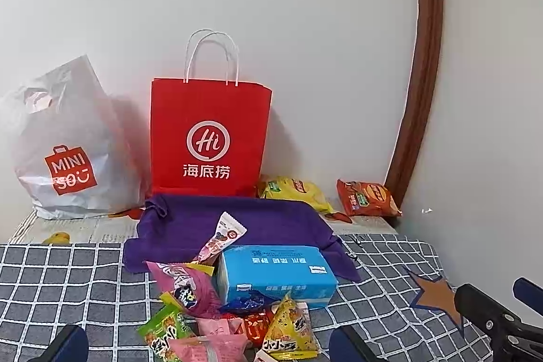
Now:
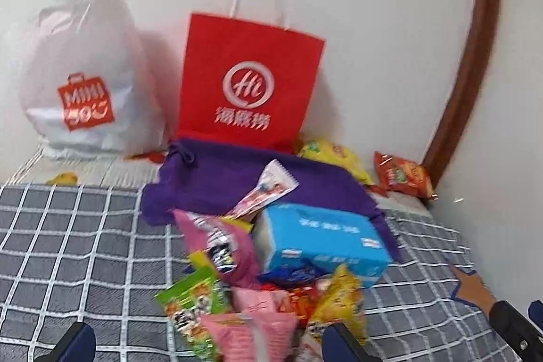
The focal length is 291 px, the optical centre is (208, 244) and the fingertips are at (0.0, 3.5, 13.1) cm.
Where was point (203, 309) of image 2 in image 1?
[171, 335]
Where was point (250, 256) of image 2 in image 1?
[210, 293]
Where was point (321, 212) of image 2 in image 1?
[273, 249]
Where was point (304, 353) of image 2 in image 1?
out of view
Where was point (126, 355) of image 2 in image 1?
out of view
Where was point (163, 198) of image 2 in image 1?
[141, 250]
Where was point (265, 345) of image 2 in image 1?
[217, 358]
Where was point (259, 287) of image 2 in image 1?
[220, 316]
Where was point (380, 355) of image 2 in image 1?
out of view
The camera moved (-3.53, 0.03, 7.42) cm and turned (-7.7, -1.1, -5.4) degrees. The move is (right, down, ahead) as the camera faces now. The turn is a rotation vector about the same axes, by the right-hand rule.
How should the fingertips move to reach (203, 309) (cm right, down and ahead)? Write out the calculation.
Match in image 1: (171, 335)
Lens distortion: small
Corrected for the turn = (171, 335) rotated by (7.7, 1.1, 5.4) degrees = (171, 290)
Disparity in x = 171 − 203 = -32 px
Pixels from centre = 171 − 208 = -37 px
Depth = (focal length × move right − pixels from centre × move ahead) ÷ disparity = (291 × (-3.53) − (-37) × 7.42) ÷ (-32) = (-1027.23 − (-274.54)) ÷ (-32) = -752.69 ÷ (-32) = 23.5 cm
Right of the camera = (x − centre x) × depth ÷ focal length = (203 − 208) × 23.5 ÷ 291 = -0.4 cm
Down from the camera = (y − centre y) × depth ÷ focal length = (309 − 244) × 23.5 ÷ 291 = 5.2 cm
Offset = (right, down, depth) − fingertips = (-0.4, 5.2, 23.5) − (0.0, 3.5, 13.1) = (-0.4, 1.7, 10.4) cm
If I closed now, would that point be between the fingertips? no
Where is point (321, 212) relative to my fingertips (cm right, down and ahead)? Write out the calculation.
Match in image 1: (273, 249)
Lens distortion: too large to triangulate
Depth by eye ≈ 33.4 cm
Right of the camera ≈ 13.7 cm
Down from the camera ≈ -3.9 cm
Offset = (right, down, depth) − fingertips = (13.7, -3.9, 33.4) − (0.0, 3.5, 13.1) = (13.7, -7.4, 20.3) cm
If I closed now, would that point be between the fingertips? no
